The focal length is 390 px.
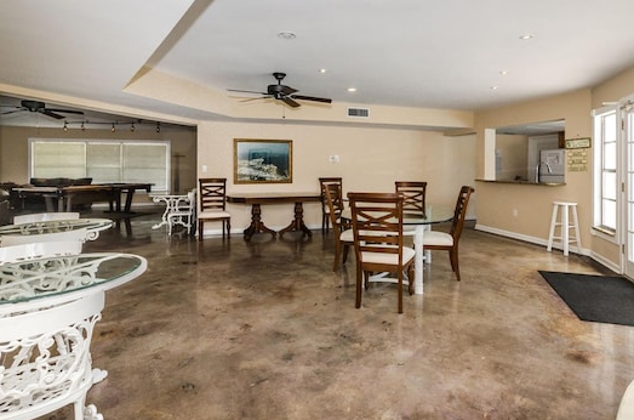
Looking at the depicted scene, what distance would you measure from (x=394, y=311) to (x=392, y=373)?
1027 mm

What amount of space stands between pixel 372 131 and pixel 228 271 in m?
4.47

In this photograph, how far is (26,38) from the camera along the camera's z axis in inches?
102

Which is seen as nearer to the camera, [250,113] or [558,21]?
[558,21]

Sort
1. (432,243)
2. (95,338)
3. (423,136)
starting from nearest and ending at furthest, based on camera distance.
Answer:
(95,338)
(432,243)
(423,136)

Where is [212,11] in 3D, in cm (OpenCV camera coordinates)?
(-77, -147, 297)

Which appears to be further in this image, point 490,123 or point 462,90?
point 490,123

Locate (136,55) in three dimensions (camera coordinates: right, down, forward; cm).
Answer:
(-135, -116, 305)

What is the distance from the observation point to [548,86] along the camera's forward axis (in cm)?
504

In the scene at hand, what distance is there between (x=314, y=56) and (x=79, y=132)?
9.56 m

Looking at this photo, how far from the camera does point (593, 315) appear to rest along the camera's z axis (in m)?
3.03

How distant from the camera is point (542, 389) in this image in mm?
1991

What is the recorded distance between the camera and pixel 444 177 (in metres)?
8.30

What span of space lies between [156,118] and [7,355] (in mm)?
4114

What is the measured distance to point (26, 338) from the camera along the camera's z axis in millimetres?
1301

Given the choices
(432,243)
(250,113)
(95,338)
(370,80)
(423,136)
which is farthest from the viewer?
(423,136)

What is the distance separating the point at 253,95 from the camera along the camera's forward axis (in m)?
6.19

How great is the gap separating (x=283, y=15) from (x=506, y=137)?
7.33 meters

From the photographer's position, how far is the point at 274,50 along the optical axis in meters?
3.90

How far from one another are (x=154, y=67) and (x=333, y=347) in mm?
3903

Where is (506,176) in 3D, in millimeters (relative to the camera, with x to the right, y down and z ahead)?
(4429, -775, 8726)

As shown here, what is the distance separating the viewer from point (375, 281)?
12.1ft

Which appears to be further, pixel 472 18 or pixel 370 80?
pixel 370 80
